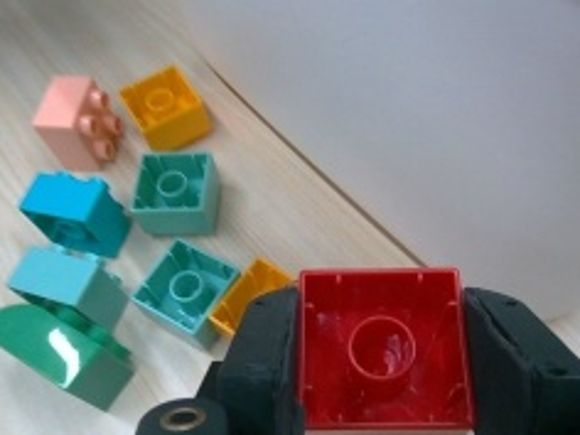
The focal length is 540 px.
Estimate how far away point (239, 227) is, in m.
0.245
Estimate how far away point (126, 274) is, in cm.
23.7
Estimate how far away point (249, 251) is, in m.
0.239
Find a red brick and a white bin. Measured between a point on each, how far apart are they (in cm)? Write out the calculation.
Red brick: at (382, 352), depth ~ 10.0 cm
White bin: at (500, 111), depth ~ 12.7 cm
Difference across the image ~ 6.3 cm
Depth difference = 12.7 - 10.0 = 2.7 cm
Straight-line distance = sqrt(difference across the image**2 + depth difference**2) = sqrt(6.3**2 + 2.7**2) = 6.9 cm
